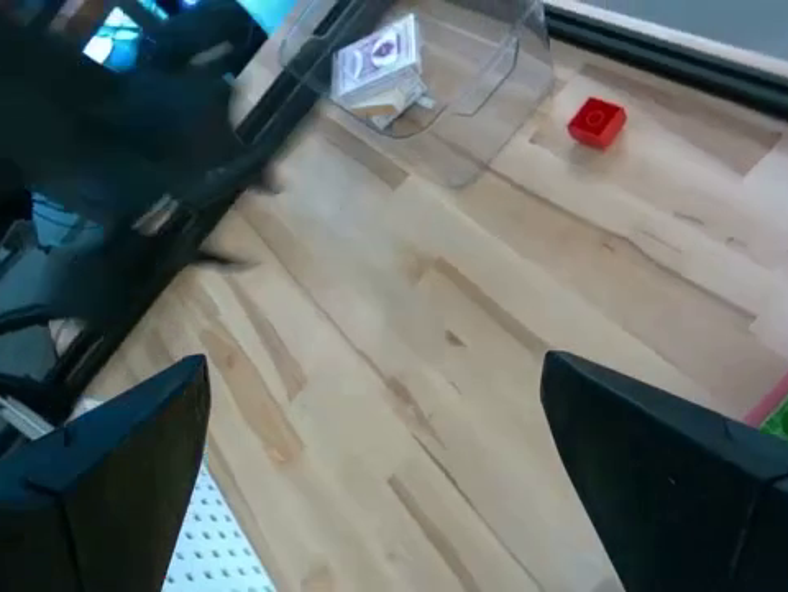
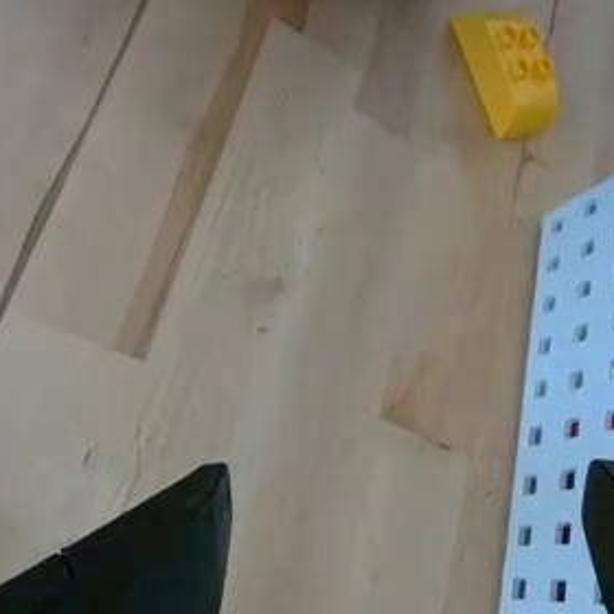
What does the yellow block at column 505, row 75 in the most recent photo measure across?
Something like 38 mm.

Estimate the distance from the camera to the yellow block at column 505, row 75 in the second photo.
Approximately 320 mm.

